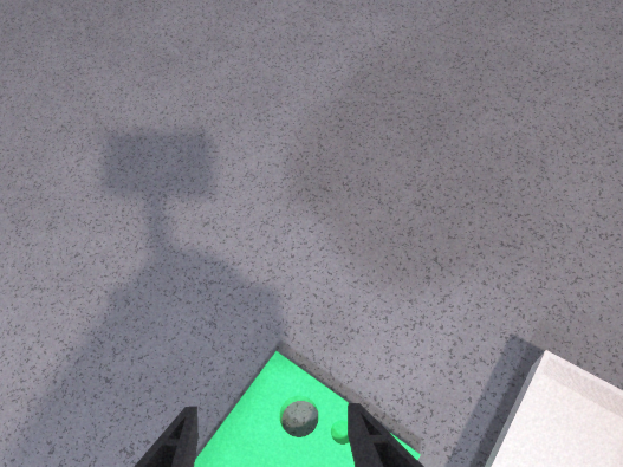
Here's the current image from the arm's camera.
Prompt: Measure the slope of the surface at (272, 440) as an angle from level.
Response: 0°.

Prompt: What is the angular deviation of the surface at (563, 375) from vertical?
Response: 0°.

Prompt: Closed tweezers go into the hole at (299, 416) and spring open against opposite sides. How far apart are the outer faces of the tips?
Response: 2.3 cm.

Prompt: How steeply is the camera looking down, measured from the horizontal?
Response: 59°.

